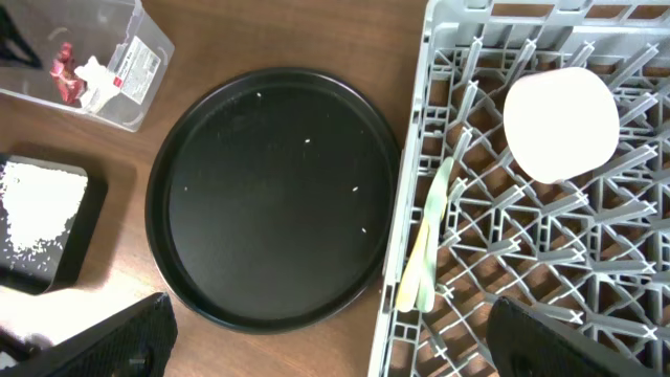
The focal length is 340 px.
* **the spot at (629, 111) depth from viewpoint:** 13.3 in.
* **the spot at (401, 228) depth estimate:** 13.4 in.
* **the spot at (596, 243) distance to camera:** 14.2 in.
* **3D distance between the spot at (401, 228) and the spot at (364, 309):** 5.1 in.
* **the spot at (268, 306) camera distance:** 17.0 in.
